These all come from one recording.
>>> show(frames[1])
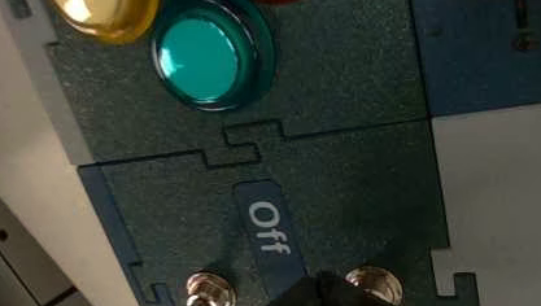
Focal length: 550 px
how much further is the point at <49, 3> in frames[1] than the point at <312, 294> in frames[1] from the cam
3.4 cm

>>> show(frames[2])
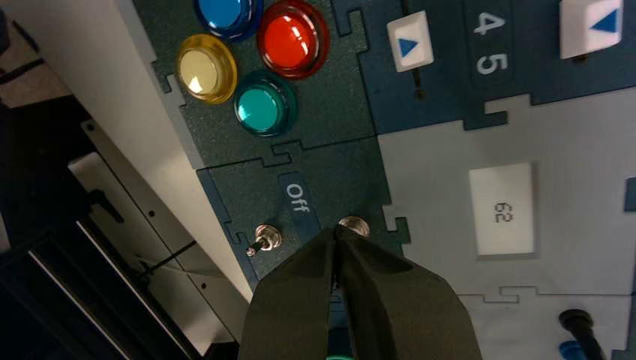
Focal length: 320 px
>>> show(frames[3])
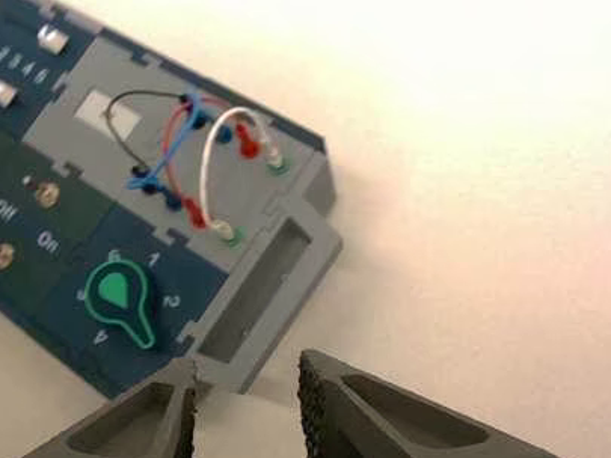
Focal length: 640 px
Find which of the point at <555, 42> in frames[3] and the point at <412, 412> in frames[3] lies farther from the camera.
the point at <555, 42> in frames[3]

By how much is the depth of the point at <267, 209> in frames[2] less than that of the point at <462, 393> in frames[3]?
26.3 cm

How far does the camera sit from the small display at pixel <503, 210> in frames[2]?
14.9 cm

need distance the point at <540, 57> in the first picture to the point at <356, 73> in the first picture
4.0 cm

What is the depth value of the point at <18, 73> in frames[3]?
48.1 cm

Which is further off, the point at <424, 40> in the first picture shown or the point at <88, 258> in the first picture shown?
the point at <88, 258> in the first picture shown

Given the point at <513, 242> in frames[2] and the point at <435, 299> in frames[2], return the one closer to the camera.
the point at <435, 299> in frames[2]

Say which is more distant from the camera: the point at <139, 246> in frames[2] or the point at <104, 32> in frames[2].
the point at <139, 246> in frames[2]

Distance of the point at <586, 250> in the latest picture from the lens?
47.3 cm

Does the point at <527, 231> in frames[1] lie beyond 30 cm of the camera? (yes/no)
no

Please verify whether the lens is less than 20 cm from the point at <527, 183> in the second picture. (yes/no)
yes

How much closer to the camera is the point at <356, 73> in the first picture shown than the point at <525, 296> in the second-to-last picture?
3.1 cm

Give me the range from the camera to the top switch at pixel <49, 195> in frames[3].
44.2 cm

